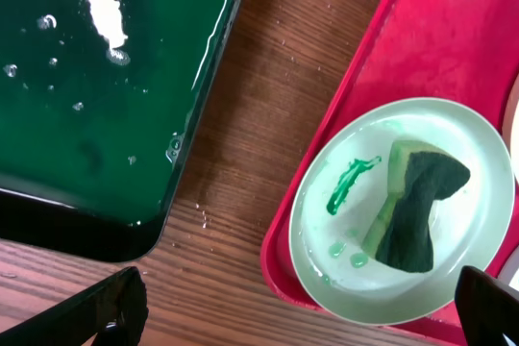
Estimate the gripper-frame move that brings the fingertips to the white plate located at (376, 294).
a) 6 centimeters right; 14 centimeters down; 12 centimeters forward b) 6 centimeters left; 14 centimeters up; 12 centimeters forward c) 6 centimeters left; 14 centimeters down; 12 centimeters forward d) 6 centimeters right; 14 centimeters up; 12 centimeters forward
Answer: a) 6 centimeters right; 14 centimeters down; 12 centimeters forward
